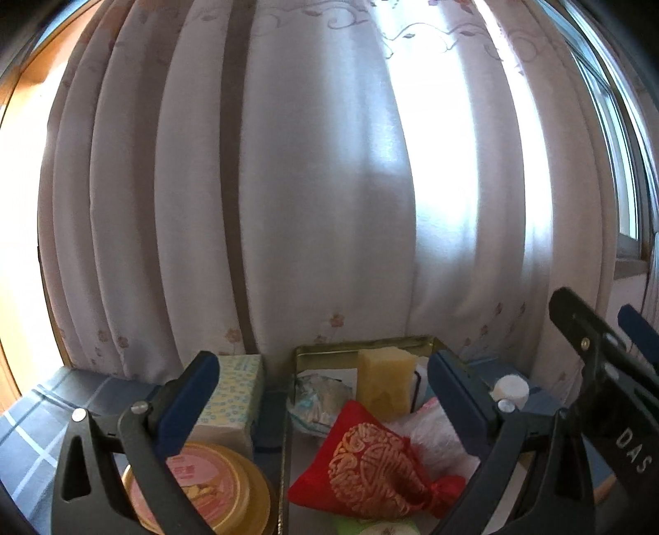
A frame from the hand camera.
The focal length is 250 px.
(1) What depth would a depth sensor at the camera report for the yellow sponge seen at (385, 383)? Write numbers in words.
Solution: one hundred ninety-eight millimetres
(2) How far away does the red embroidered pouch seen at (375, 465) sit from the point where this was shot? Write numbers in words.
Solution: one hundred twelve millimetres
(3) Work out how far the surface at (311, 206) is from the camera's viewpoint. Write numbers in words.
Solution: two hundred fifty-nine millimetres
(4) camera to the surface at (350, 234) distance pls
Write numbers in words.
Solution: two hundred seventy-one millimetres
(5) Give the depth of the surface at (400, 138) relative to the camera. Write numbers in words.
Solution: two hundred forty-two millimetres
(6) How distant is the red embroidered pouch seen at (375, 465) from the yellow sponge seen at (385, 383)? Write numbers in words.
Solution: ninety millimetres
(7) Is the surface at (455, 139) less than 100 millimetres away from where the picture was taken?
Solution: no
